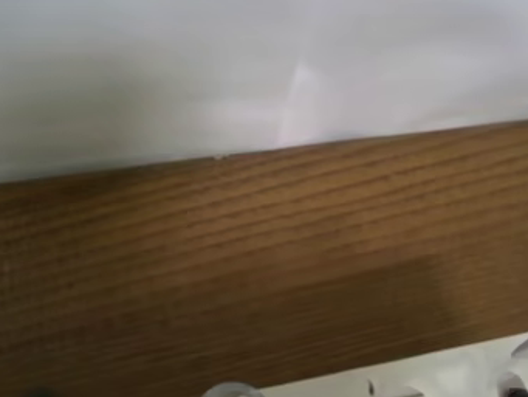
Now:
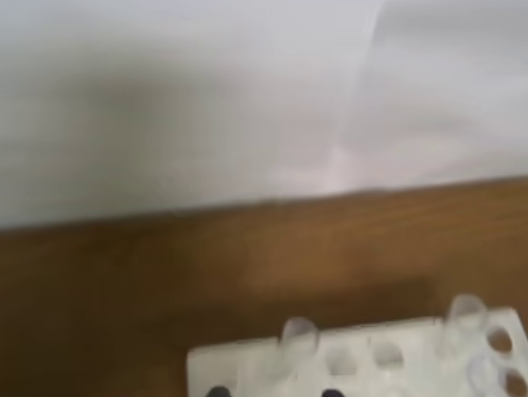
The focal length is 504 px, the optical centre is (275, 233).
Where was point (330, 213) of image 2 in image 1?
[289, 170]
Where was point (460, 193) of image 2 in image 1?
[467, 140]
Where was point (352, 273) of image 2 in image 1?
[324, 257]
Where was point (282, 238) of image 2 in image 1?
[220, 208]
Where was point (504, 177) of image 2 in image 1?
[522, 118]
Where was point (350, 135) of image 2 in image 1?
[318, 44]
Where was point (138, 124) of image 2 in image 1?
out of view
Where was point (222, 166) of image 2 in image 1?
[117, 96]
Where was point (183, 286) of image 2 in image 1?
[65, 287]
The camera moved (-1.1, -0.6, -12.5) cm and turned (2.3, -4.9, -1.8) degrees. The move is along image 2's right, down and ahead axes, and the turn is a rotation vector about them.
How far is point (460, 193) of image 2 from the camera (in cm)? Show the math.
Same point in image 1: (467, 140)
Lens distortion: small
With the camera's turn undone = (467, 140) rotated by (-2.3, 4.9, 1.8) degrees = (519, 165)
Disparity in x = 519 − 460 = 59 px
Pixels from centre = 519 − 275 = 244 px
Depth = (focal length × move right − pixels from centre × move ahead) / disparity = (504 × (-1.1) − 244 × (-12.5)) / 59 = (-554.4 − (-3050)) / 59 = 2495.6 / 59 = 42.3 cm
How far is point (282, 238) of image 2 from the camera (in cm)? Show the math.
Same point in image 1: (220, 208)
Lens distortion: small
With the camera's turn undone = (220, 208) rotated by (-2.3, 4.9, 1.8) degrees = (264, 227)
Disparity in x = 264 − 282 = -18 px
Pixels from centre = 264 − 275 = -11 px
Depth = (focal length × move right − pixels from centre × move ahead) / disparity = (504 × (-1.1) − (-11) × (-12.5)) / (-18) = (-554.4 − 137.5) / (-18) = -691.9 / (-18) = 38.4 cm
